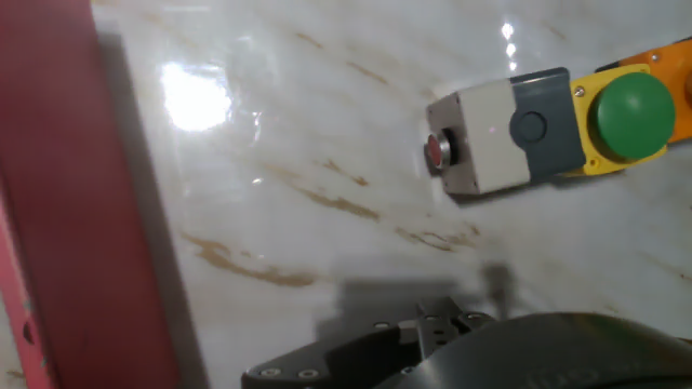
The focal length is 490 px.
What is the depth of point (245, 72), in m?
0.382
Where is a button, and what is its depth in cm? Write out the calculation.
Location: (633, 107)
Edge pixels: (606, 145), (664, 86)
Size in pixels = sqrt((664 - 606)^2 + (145 - 86)^2) = 83 px
Real size ≈ 6.0 cm
Depth = focal length * real size / size in pixels = 490 * 6.0 / 83 = 35.4 cm
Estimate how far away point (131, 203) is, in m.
0.359
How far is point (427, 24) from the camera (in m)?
0.405
